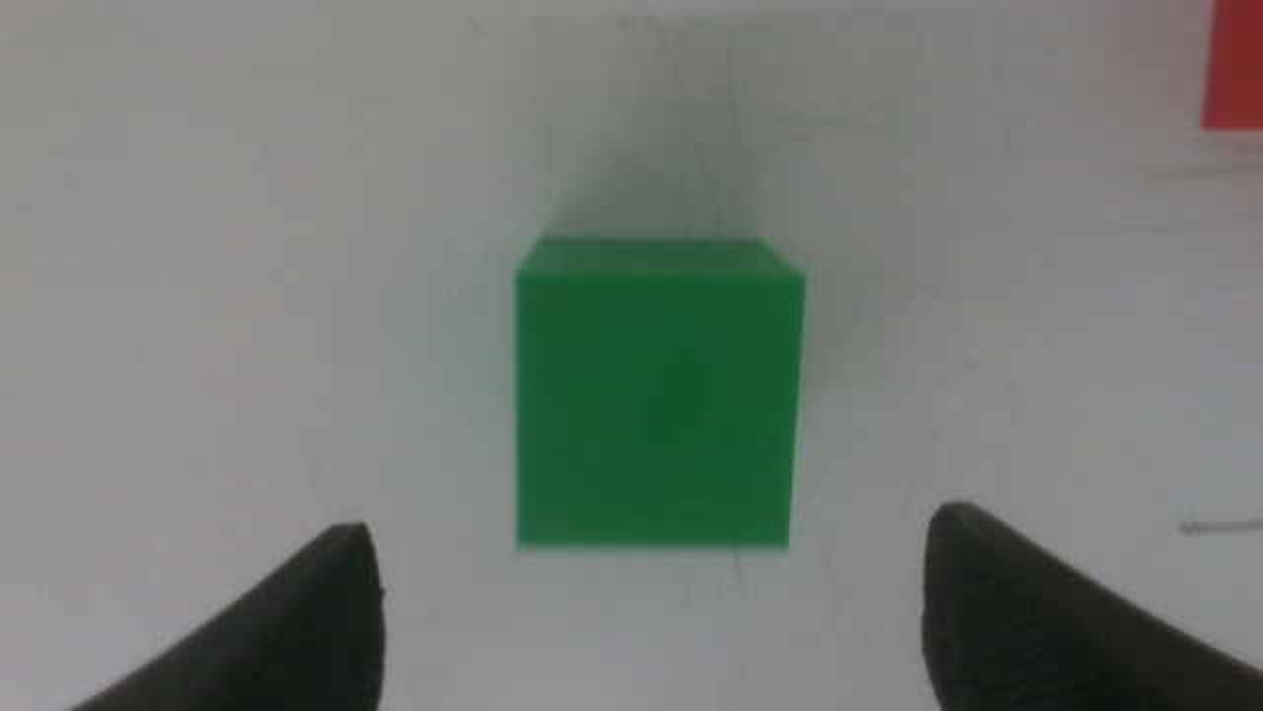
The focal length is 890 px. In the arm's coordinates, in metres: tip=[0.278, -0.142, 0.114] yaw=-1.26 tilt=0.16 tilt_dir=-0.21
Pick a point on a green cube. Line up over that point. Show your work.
Green cube: at (660, 318)
Going straight down, the gripper lands at: (636, 483)
Error right in the image ≈ 0.005 m
Error up in the image ≈ 0.029 m
Image right, in the arm's axes = (cos(yaw), sin(yaw)) = (cos(-1.26), sin(-1.26)) = (0.306, -0.952)
Image up, in the arm's axes = (-sin(yaw), cos(yaw)) = (0.952, 0.306)
Move = error right × image right + error up × image up = 0.005 × (0.306, -0.952) + 0.029 × (0.952, 0.306) = (0.029, 0.004) m
Target = tip + move = (0.278, -0.142) + (0.029, 0.004) = (0.307, -0.138) m
Length of the move = √(0.029² + 0.004²) = 0.029 m
Lined up already (within 0.02 m)? 0.029 ≥ 0.02, so no
